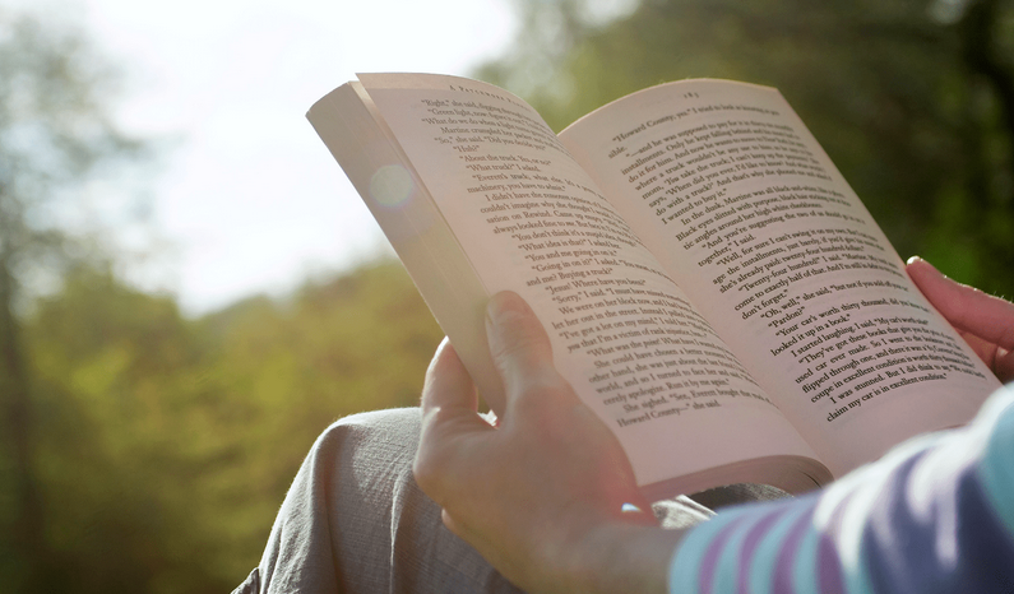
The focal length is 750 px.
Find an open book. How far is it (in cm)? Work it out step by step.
Position in the image: (665, 273)
Opposite edges: (318, 105), (971, 416)
Size in pixels = √((971 - 318)² + (416 - 105)²) = 723 px
Actual size ≈ 26.0 cm
Distance from the camera = focal length × actual size / size in pixels = 750 × 26.0 / 723 = 27.0 cm
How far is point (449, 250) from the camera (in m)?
0.233
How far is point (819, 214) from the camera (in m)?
0.322
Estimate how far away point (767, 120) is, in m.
0.348
